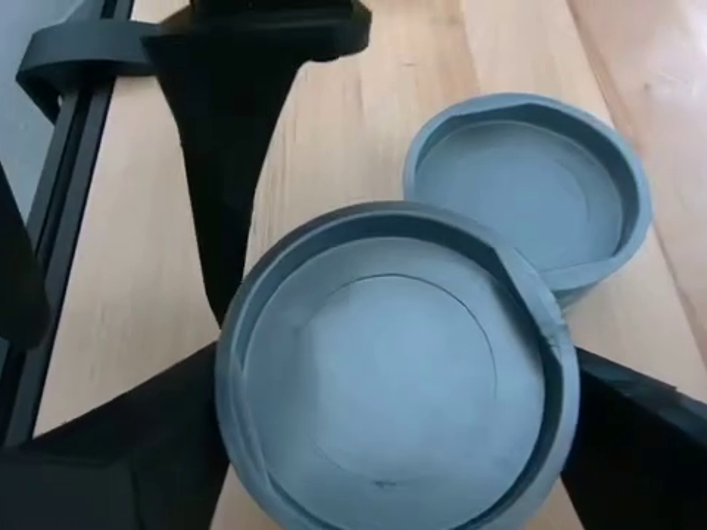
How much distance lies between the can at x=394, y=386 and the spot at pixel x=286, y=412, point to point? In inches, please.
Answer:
0.8 in
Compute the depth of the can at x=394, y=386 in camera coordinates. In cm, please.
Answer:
8.6 cm
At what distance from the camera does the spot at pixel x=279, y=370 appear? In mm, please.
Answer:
88 mm
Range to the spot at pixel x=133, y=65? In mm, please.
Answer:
194 mm
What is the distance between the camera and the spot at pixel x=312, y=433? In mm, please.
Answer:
84 mm
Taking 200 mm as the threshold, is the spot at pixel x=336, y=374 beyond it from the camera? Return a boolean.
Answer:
false
